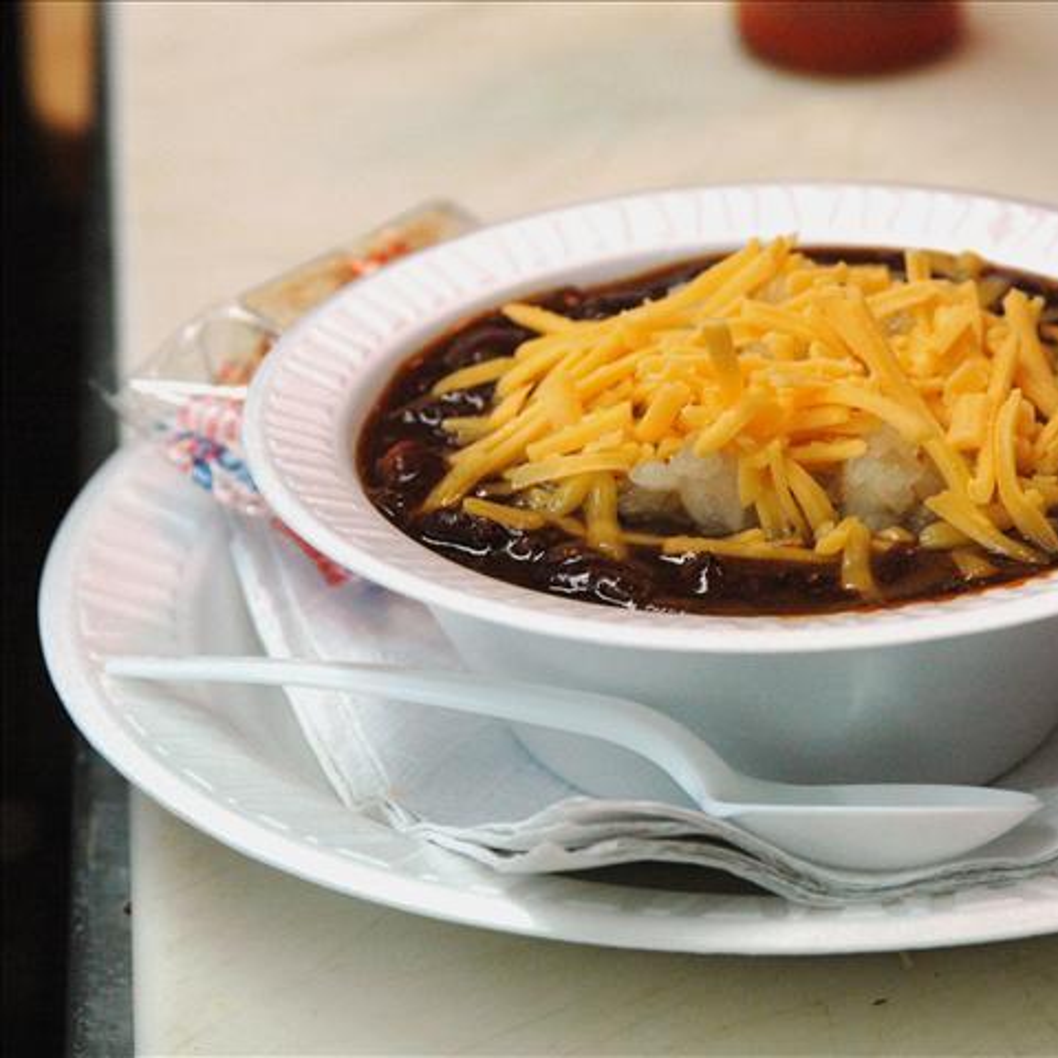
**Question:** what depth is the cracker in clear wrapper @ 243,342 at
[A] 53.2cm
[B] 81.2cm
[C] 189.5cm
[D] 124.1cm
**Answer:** [A]

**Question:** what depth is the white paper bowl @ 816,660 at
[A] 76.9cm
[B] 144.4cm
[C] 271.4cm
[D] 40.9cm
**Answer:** [D]

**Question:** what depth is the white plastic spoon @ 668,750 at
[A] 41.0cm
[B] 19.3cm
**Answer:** [A]

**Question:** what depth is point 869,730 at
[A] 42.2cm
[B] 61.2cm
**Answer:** [A]

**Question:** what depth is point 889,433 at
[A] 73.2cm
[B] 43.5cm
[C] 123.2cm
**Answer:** [B]

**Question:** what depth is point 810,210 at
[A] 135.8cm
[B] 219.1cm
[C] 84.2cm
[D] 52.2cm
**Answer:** [D]

